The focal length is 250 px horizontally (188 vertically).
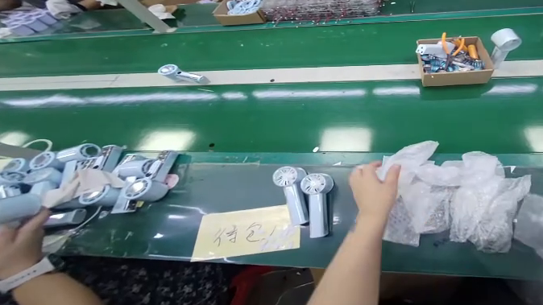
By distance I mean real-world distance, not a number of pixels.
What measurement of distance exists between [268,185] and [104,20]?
66.48 inches

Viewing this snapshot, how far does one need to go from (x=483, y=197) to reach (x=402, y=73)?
466 millimetres

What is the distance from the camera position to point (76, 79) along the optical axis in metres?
1.263

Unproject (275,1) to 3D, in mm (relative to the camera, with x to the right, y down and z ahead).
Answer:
(-21, -773, 929)

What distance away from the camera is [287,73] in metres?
0.900

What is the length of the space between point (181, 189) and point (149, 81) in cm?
60.4

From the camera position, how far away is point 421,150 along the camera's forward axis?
512 mm

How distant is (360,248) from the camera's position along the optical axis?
382 millimetres

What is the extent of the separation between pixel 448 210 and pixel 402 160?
15.6 centimetres

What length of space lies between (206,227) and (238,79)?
0.566 meters

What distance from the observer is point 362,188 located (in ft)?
1.429

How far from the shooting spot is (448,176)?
1.579ft

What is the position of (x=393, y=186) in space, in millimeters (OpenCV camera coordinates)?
(196, 84, 420)

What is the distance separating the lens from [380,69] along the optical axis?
0.685 m

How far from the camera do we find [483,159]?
44.9 centimetres

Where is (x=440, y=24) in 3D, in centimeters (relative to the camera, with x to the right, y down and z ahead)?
(61.7, -64.8, 73.3)

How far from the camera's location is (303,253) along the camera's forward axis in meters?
0.604
